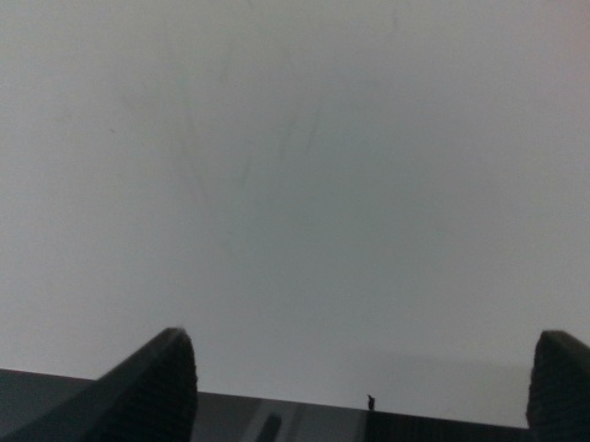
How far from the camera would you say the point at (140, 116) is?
Approx. 0.279 m.
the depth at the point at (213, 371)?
Approx. 0.292 m.
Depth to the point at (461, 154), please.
Approx. 0.261 m.
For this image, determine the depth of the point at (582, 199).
Approx. 0.254 m.
